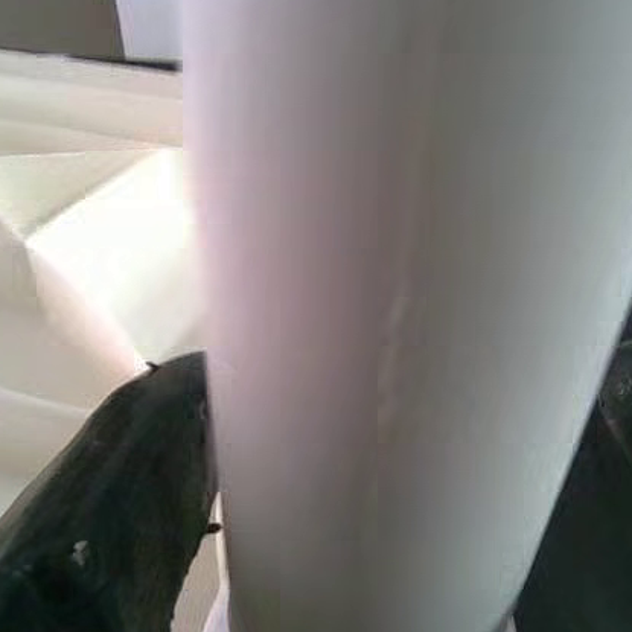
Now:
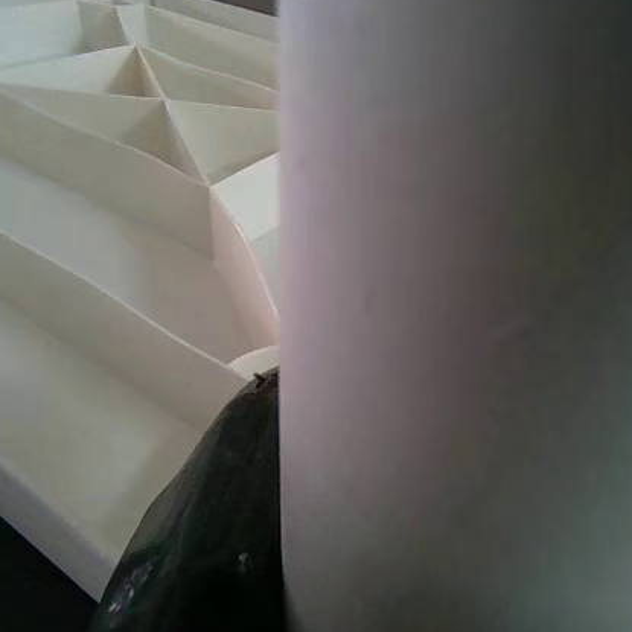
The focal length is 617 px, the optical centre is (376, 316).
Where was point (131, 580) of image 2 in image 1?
on the gripper
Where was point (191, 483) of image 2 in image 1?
on the gripper
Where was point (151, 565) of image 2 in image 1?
on the gripper
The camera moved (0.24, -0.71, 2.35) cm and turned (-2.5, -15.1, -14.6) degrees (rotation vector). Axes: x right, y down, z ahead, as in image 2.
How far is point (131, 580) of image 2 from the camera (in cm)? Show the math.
Match in image 1: it moves with the camera, so can't triangulate
Depth ≈ 5.8 cm
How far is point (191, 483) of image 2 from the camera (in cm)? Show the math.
Match in image 1: it moves with the camera, so can't triangulate
Depth ≈ 6.1 cm
